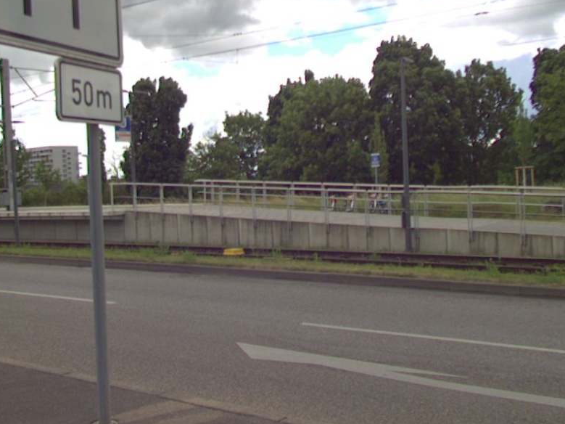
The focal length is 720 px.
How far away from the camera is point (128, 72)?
4.33 metres

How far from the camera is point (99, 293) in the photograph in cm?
1089

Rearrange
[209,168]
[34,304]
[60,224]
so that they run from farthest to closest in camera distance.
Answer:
[209,168] → [60,224] → [34,304]

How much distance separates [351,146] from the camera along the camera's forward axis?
42395 mm

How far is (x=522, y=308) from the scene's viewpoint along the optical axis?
9117mm

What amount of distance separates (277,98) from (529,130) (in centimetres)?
2009

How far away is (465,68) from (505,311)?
40037mm

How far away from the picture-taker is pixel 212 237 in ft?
71.6

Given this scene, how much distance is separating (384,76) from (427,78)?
9.60 ft

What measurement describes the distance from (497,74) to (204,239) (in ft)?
108

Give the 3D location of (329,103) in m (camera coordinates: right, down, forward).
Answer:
(2.78, -6.38, 43.99)

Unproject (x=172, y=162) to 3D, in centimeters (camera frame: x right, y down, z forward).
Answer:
(-870, -379, 5654)

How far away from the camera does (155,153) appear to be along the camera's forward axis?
6283cm

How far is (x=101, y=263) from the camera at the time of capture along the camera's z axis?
48.2 feet

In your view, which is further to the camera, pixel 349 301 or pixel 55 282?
pixel 55 282

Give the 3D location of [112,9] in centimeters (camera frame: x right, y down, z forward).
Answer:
(-102, -118, 425)

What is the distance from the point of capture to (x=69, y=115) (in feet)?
12.7

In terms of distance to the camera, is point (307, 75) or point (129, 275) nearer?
point (129, 275)

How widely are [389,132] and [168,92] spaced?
20741 mm

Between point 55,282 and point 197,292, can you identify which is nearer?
point 197,292

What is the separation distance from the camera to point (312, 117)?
45.3m

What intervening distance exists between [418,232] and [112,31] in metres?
14.7

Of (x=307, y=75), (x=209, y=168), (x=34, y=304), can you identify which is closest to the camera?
(x=34, y=304)
